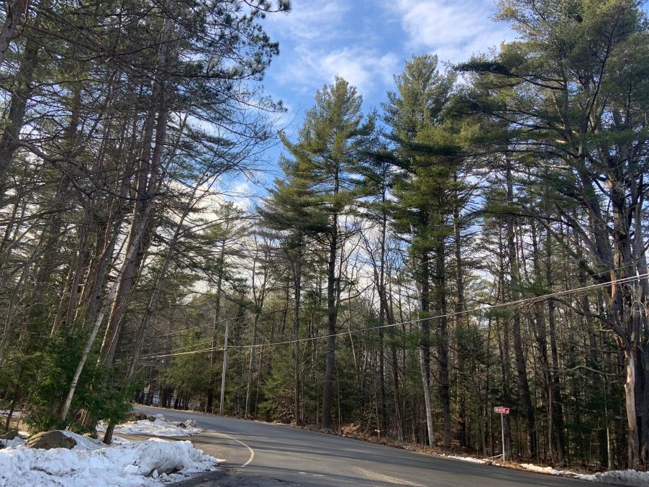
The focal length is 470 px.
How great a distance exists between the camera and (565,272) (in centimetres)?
1799

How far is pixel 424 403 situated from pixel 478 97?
18.8 meters

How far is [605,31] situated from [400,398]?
22.7 metres

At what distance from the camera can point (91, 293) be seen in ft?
40.0

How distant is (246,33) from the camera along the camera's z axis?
7.27 meters

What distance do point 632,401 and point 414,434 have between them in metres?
14.3

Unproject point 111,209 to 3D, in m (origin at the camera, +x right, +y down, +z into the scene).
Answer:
(-4.91, -0.78, 10.82)

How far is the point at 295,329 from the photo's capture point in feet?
96.6

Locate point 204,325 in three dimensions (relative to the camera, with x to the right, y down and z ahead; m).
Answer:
(-6.39, 4.37, 25.10)

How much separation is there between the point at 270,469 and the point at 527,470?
9.00 metres

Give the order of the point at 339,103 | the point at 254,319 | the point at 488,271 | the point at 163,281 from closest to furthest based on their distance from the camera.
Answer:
the point at 163,281 → the point at 488,271 → the point at 339,103 → the point at 254,319

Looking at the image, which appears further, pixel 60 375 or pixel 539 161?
pixel 539 161

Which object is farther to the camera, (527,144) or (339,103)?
(339,103)

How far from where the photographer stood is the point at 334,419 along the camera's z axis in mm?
32785

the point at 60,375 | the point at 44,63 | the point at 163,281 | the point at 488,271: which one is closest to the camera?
the point at 44,63

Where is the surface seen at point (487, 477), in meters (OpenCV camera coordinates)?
(3.73, 5.36, 10.84)

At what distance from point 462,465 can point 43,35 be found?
1392cm

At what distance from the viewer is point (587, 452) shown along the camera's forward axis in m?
24.0

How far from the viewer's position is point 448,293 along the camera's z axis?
21.0m

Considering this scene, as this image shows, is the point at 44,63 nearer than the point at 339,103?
Yes

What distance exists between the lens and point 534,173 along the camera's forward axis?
1610cm

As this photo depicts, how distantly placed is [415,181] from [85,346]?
54.2 ft

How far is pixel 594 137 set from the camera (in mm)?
13808
